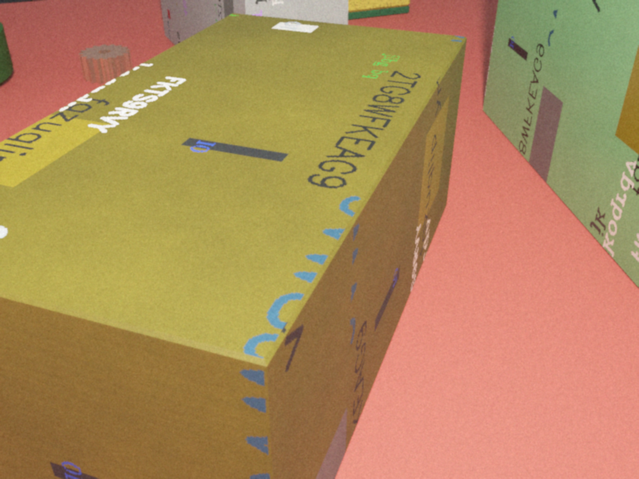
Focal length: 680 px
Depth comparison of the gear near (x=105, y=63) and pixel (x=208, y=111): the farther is the gear near (x=105, y=63).
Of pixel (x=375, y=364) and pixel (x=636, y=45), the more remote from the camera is pixel (x=636, y=45).
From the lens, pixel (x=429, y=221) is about 26 cm away.
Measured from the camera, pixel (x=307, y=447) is 15 cm away.
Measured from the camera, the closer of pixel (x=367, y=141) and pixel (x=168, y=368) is pixel (x=168, y=368).
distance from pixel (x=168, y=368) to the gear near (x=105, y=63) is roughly 35 cm
